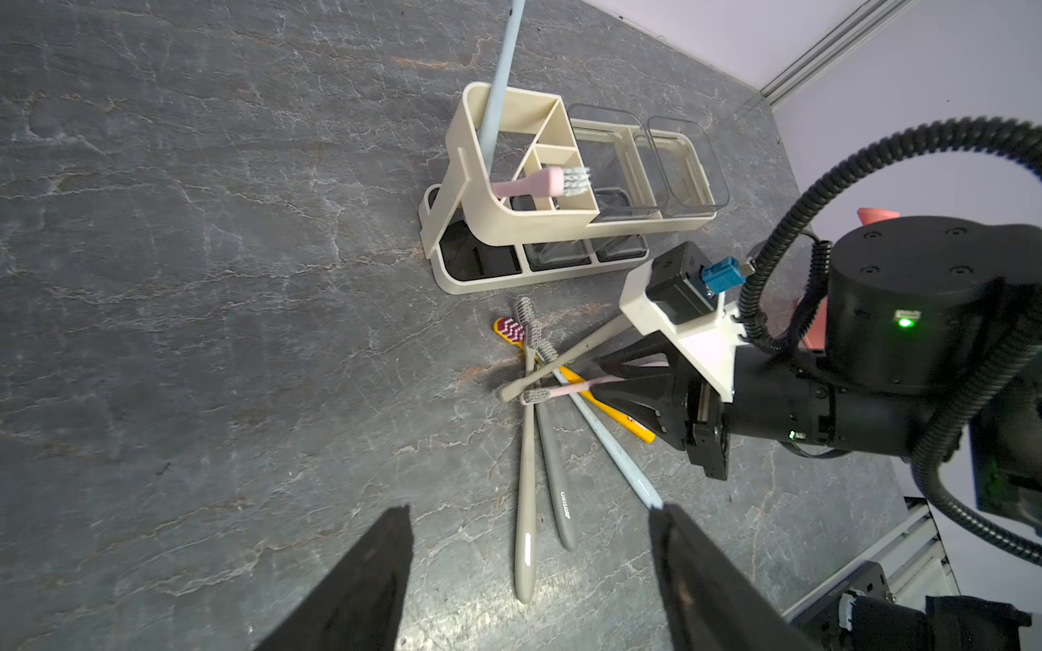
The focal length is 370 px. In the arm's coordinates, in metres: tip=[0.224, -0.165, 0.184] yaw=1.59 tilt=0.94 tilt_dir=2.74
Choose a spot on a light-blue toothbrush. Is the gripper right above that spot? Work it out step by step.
Light-blue toothbrush: pixel (495, 84)
Where the gripper would land: (397, 493)
Error right in the image ~ 0.007 m
Error up in the image ~ 0.204 m
Image right, in the arm's axes = (cos(yaw), sin(yaw)) = (cos(1.59), sin(1.59)) = (-0.019, 1.000)
Image up, in the arm's axes = (-sin(yaw), cos(yaw)) = (-1.000, -0.019)
Move = error right * image right + error up * image up = 0.007 * (-0.019, 1.000) + 0.204 * (-1.000, -0.019) = (-0.204, 0.003) m
New position = tip + move = (0.224, -0.165) + (-0.204, 0.003) = (0.020, -0.162) m
Length of the move = sqrt((-0.204)**2 + 0.003**2) = 0.204 m
Lined up (within 0.02 m)? 0.204 >= 0.02, so no
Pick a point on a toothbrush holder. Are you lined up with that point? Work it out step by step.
Toothbrush holder: pixel (536, 223)
Where the gripper would land: (397, 493)
Error right in the image ~ 0.042 m
Error up in the image ~ 0.138 m
Image right, in the arm's axes = (cos(yaw), sin(yaw)) = (cos(1.59), sin(1.59)) = (-0.019, 1.000)
Image up, in the arm's axes = (-sin(yaw), cos(yaw)) = (-1.000, -0.019)
Move = error right * image right + error up * image up = 0.042 * (-0.019, 1.000) + 0.138 * (-1.000, -0.019) = (-0.139, 0.039) m
New position = tip + move = (0.224, -0.165) + (-0.139, 0.039) = (0.085, -0.126) m
Length of the move = sqrt((-0.139)**2 + 0.039**2) = 0.144 m
Lined up (within 0.02 m)? 0.144 >= 0.02, so no
